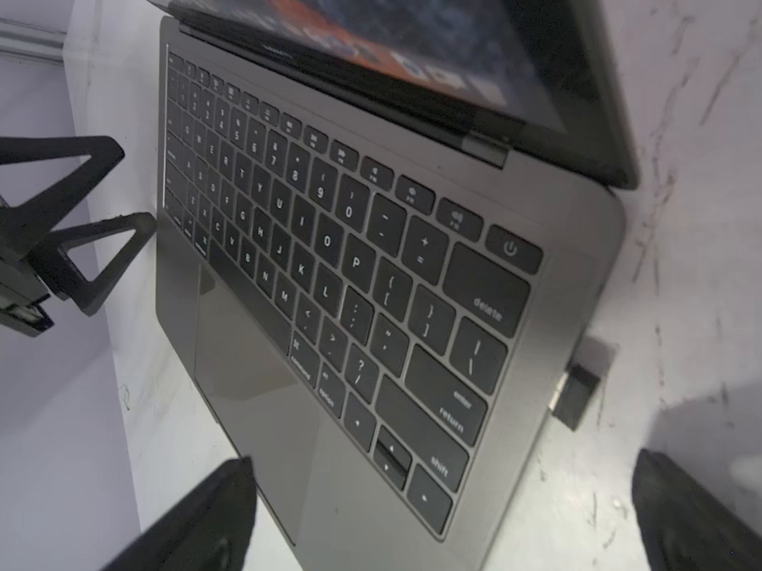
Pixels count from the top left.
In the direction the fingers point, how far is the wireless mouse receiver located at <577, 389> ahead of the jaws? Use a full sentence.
Along the gripper's pointing direction, the wireless mouse receiver located at <577, 389> lies ahead of the fingertips by 0.018 metres.
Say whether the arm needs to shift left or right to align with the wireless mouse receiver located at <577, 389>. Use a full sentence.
In this image, the wireless mouse receiver located at <577, 389> sits on the gripper's right.
